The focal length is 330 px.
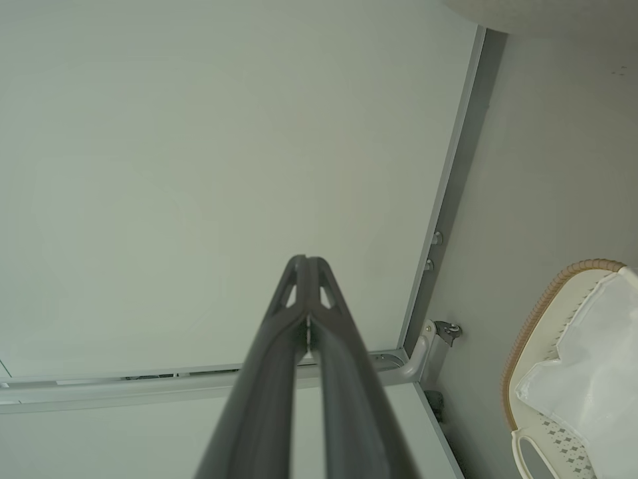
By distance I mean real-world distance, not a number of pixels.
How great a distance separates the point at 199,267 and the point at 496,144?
2.336 feet

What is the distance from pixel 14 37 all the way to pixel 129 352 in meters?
0.770

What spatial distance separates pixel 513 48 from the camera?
2.066 feet

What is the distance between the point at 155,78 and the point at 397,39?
44.5cm

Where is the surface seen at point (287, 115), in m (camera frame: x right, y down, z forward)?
(-0.062, -0.243, 0.635)

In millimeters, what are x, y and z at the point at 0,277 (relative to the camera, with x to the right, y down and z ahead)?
(-743, 88, 690)

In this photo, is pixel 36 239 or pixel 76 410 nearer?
pixel 36 239

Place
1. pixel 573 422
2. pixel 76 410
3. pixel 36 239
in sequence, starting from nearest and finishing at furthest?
pixel 573 422 → pixel 36 239 → pixel 76 410

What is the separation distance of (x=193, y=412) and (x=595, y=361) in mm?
811

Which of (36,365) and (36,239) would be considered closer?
(36,239)

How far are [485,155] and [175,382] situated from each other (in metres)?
0.953

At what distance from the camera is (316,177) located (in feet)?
2.336

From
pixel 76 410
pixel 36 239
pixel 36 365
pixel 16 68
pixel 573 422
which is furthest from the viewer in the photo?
pixel 36 365

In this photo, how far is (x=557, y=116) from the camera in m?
0.549

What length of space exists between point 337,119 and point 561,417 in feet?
1.971

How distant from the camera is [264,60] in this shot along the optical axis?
1.906ft

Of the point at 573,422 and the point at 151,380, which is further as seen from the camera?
the point at 151,380

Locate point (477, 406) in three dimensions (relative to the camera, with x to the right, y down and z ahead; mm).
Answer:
(371, 392, 781)

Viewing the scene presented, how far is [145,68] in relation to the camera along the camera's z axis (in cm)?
55.4

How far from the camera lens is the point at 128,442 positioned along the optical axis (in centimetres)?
71.3

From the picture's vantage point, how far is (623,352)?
0.411 metres

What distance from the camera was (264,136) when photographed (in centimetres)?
65.0

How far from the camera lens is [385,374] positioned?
90.7 cm
